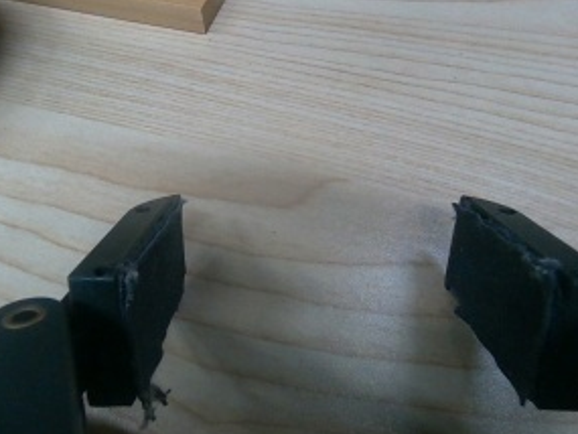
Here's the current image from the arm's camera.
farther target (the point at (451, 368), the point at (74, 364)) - The point at (451, 368).
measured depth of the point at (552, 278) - 7 centimetres.
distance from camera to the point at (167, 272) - 8 centimetres.
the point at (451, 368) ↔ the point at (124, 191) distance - 9 centimetres.
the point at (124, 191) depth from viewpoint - 12 centimetres.
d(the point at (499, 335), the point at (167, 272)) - 6 centimetres.
